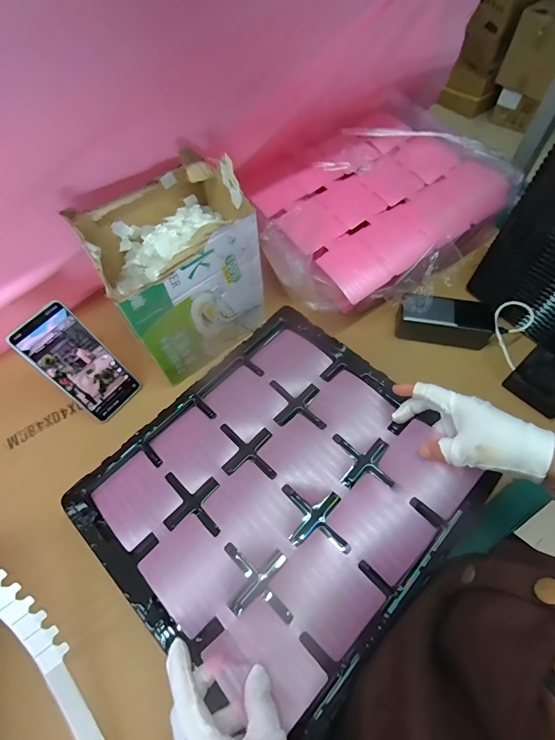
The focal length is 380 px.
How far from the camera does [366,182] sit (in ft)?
2.091

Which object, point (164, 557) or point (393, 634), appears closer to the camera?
point (393, 634)

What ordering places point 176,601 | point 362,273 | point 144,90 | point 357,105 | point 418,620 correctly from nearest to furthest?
1. point 418,620
2. point 176,601
3. point 362,273
4. point 144,90
5. point 357,105

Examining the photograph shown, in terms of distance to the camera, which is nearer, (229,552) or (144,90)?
(229,552)

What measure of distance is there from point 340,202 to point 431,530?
0.483 meters

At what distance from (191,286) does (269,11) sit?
1.390 ft

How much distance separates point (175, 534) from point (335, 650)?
18.8 cm

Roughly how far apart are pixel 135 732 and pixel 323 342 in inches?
18.75

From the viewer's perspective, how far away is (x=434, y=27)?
0.642 meters

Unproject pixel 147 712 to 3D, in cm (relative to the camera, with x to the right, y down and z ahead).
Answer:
(-13.9, 36.6, 41.0)

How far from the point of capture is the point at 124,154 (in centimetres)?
69.7

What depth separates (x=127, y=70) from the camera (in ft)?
2.067

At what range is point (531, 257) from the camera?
0.651 m

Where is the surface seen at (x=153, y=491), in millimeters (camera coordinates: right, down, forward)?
(-140, 137, 432)

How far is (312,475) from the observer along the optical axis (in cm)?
42.5

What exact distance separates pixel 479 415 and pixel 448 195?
42.7 cm

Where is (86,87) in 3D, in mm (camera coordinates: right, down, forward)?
(-312, -461, 625)

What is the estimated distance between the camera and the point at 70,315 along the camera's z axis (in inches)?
19.69

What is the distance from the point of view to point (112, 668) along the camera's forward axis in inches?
16.47

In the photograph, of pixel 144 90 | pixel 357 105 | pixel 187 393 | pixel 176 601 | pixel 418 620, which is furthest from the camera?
pixel 357 105

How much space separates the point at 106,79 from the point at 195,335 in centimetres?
47.3

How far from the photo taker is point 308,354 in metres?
0.511

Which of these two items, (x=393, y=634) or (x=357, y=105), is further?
(x=357, y=105)
